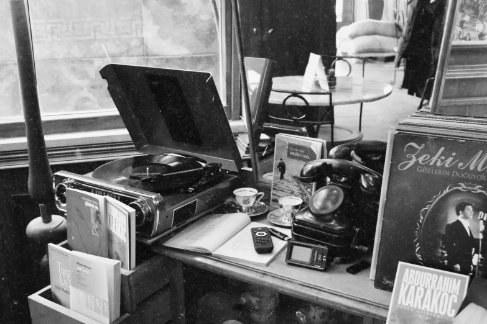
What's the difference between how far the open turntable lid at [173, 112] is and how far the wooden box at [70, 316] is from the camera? 0.27 m
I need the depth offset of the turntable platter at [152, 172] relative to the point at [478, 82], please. 0.35 m
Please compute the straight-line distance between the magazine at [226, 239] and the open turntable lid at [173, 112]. 0.41 m
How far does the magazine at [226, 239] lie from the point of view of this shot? 1.62 m
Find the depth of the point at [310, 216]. 1.54 m
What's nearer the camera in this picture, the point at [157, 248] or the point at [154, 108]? the point at [157, 248]
